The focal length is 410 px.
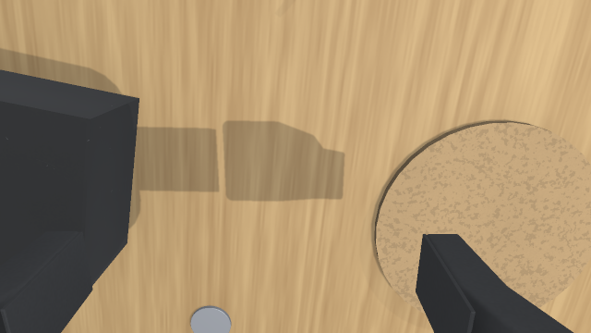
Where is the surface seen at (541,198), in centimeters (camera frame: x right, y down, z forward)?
(10.6, 1.4, 17.7)

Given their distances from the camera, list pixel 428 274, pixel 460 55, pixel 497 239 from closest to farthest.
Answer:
pixel 428 274
pixel 460 55
pixel 497 239

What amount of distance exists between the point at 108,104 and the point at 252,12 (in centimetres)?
6.4

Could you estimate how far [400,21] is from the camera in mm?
159

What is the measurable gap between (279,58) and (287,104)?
18 millimetres

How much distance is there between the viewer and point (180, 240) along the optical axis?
0.626ft

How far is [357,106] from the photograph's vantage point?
170 mm

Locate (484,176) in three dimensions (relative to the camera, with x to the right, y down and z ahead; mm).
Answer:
(80, 4, 174)

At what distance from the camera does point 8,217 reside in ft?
0.460

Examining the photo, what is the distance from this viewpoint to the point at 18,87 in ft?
0.483

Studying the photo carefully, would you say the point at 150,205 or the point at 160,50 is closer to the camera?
the point at 160,50

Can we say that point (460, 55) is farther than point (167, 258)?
No

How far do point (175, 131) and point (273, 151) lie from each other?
4.2 cm

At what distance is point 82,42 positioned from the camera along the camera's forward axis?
163mm

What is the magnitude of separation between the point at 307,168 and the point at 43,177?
9.9 centimetres

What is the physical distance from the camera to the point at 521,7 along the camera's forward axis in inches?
6.17

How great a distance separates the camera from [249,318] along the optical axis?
0.204 meters
